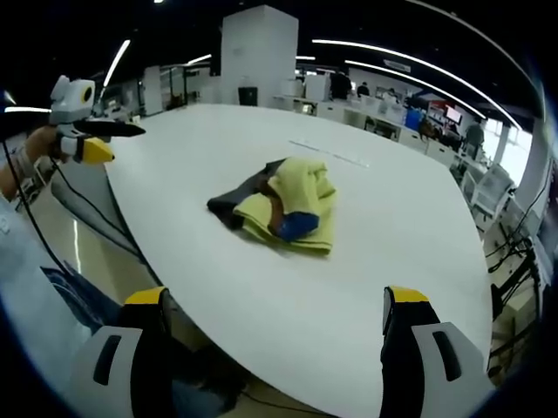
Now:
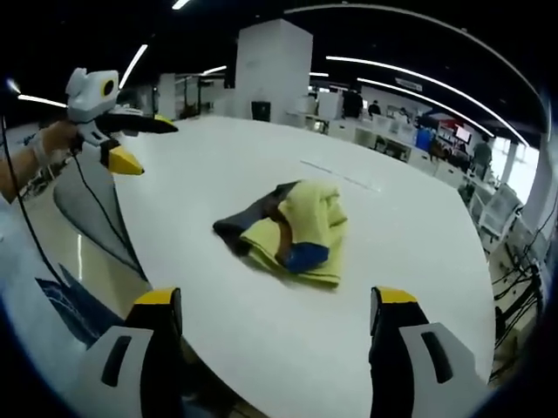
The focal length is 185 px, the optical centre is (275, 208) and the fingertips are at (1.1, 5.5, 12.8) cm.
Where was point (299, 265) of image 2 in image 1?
[291, 234]
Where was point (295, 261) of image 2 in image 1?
[287, 230]
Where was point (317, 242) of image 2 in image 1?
[307, 211]
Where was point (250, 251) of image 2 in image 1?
[244, 224]
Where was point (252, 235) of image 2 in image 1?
[244, 208]
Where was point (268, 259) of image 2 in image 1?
[260, 230]
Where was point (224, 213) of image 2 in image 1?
[217, 192]
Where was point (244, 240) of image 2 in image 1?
[237, 214]
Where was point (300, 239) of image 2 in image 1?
[290, 209]
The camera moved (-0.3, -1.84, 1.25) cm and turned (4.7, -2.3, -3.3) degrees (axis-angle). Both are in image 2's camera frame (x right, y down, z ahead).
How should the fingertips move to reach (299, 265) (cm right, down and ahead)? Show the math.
Same point in image 1: (291, 234)
Lens distortion: too large to triangulate
Depth by eye ~ 23.8 cm
Right of the camera ~ 3.2 cm
Down from the camera ~ 7.7 cm
Offset = (right, down, depth) - fingertips = (3.2, 7.7, 23.8) - (1.1, 5.5, 12.8) = (2.1, 2.2, 11.0) cm
Between the fingers? no
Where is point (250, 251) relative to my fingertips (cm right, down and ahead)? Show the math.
Same point in image 1: (244, 224)
Lens distortion: too large to triangulate
Depth by eye ~ 26.1 cm
Right of the camera = (x - centre x) * depth / focal length = (250 - 275) * 26.1 / 185 = -3.5 cm
Down from the camera = (y - centre y) * depth / focal length = (251 - 208) * 26.1 / 185 = 6.1 cm
Offset = (right, down, depth) - fingertips = (-3.5, 6.1, 26.1) - (1.1, 5.5, 12.8) = (-4.6, 0.6, 13.3) cm
Between the fingers? no
